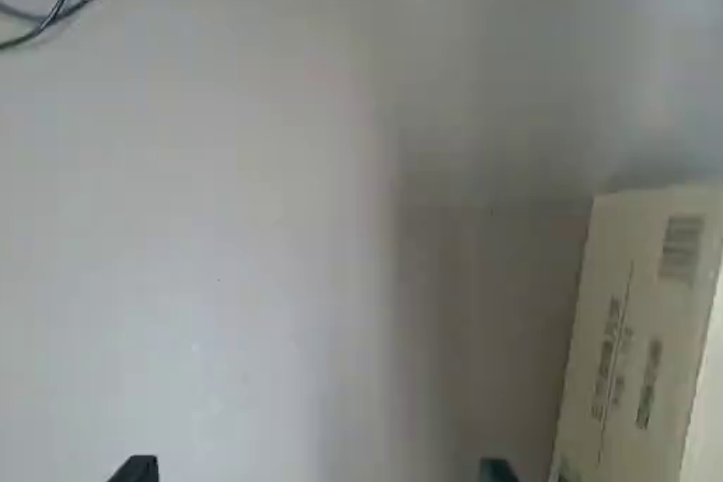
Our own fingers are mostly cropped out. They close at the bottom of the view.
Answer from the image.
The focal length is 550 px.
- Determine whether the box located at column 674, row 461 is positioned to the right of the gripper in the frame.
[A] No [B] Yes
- [B]
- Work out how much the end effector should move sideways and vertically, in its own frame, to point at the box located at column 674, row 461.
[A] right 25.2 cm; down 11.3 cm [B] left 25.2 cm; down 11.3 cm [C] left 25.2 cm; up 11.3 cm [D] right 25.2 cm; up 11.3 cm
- [A]
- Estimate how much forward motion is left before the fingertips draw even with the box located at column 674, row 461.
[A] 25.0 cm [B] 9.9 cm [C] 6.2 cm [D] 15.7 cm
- [A]
